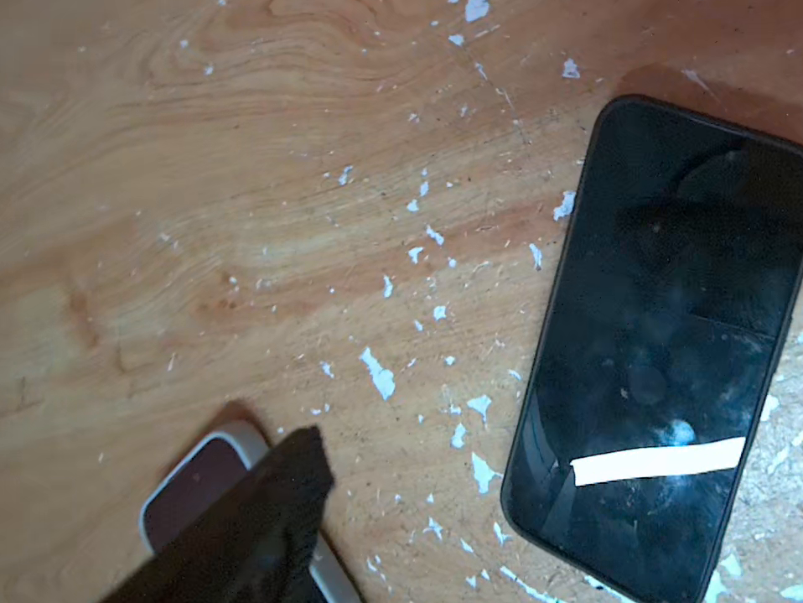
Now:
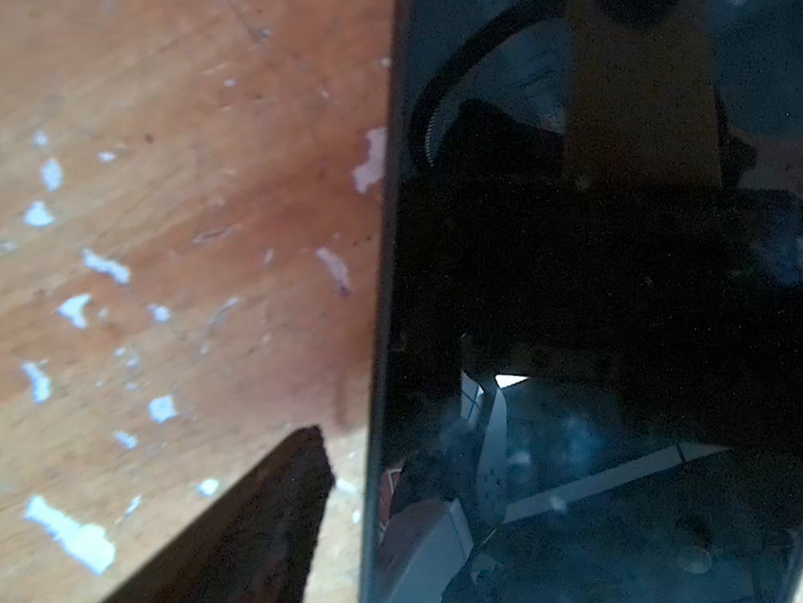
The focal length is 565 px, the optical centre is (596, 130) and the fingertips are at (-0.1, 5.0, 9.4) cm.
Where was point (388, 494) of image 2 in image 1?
[535, 384]
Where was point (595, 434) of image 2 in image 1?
[648, 357]
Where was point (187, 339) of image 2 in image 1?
[460, 278]
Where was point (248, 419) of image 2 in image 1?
[478, 326]
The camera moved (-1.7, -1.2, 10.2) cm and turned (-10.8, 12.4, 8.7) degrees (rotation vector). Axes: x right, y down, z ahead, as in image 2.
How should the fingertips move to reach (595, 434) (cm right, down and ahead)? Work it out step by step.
In image 1: (648, 357)
Lens distortion: small
Without the rotation = (648, 357) rotated by (10.8, -12.4, -8.7) degrees = (550, 240)
Disparity in y = 240 - 434 = -194 px
Pixels from centre = 240 - 130 = 110 px
Depth = (focal length * move down - pixels from centre * move ahead) / disparity = (565 * (-1.2) - 110 * 10.2) / (-194) = (-678 - 1122) / (-194) = -1800 / (-194) = 9.3 cm
Right of the camera ~ 0.0 cm
Down from the camera ~ 4.7 cm
Offset = (right, down, depth) - fingertips = (0.0, 4.7, 9.3) - (-0.1, 5.0, 9.4) = (0.1, -0.3, -0.1) cm
Would the fingertips close on that exact spot? yes
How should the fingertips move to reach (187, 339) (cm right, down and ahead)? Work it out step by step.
In image 1: (460, 278)
Lens distortion: small
Without the rotation = (460, 278) rotated by (10.8, -12.4, -8.7) degrees = (347, 204)
Disparity in x = 347 - 187 = 160 px
Pixels from centre = 347 - 596 = -249 px
Depth = (focal length * move right - pixels from centre * move ahead) / disparity = (565 * (-1.7) - (-249) * 10.2) / 160 = (-960.5 - (-2539.8)) / 160 = 1579.3 / 160 = 9.9 cm
Right of the camera ~ -7.2 cm
Down from the camera ~ 3.4 cm
Offset = (right, down, depth) - fingertips = (-7.2, 3.4, 9.9) - (-0.1, 5.0, 9.4) = (-7.1, -1.6, 0.5) cm
Would the fingertips close on that exact spot? no
